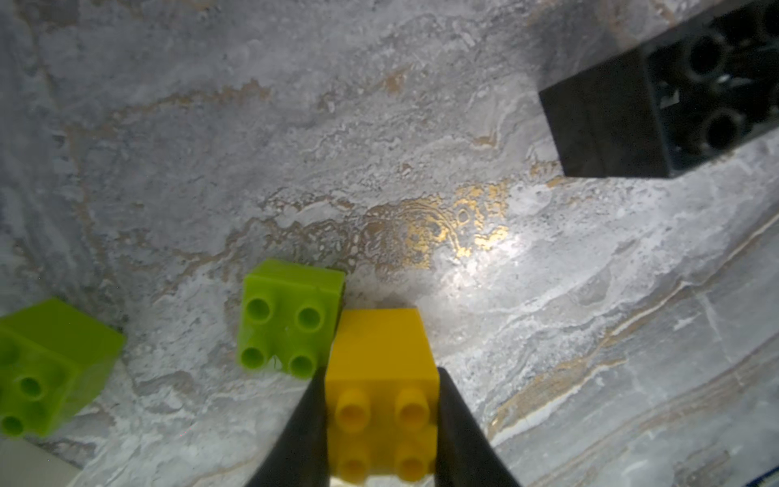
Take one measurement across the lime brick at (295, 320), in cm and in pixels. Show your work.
Actual span ≈ 2.8 cm
Opposite edges: (241, 311), (336, 327)
Apparent span = sqrt((336 - 241)^2 + (327 - 311)^2) = 96 px
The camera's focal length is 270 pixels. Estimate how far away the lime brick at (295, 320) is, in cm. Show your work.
Distance = focal length * actual span / apparent span = 270 * 2.8 / 96 = 7.9 cm
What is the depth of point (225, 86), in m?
0.083
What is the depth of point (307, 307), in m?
0.083
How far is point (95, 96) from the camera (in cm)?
8.4
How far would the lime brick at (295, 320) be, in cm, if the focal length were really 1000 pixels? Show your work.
Distance = focal length * actual span / apparent span = 1000 * 2.8 / 96 = 29.2 cm
